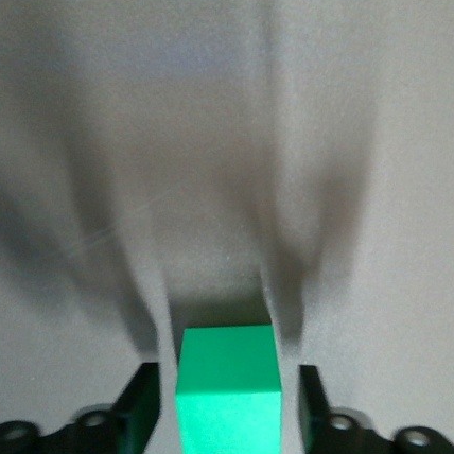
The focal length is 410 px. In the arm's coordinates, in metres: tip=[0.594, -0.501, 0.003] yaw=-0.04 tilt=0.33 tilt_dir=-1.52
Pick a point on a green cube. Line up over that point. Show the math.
Green cube: pixel (228, 397)
Where the gripper would land: (228, 402)
Error right in the image ≈ 0.003 m
Error up in the image ≈ 0.034 m
Image right, in the arm's axes = (cos(yaw), sin(yaw)) = (cos(-0.04), sin(-0.04)) = (0.999, -0.040)
Image up, in the arm's axes = (-sin(yaw), cos(yaw)) = (0.040, 0.999)
Move = error right × image right + error up × image up = 0.003 × (0.999, -0.040) + 0.034 × (0.040, 0.999) = (0.004, 0.034) m
New position = tip + move = (0.594, -0.501) + (0.004, 0.034) = (0.598, -0.467) m
Distance to move = √(0.004² + 0.034²) = 0.034 m
Lined up already (within 0.02 m)? 0.034 ≥ 0.02, so no
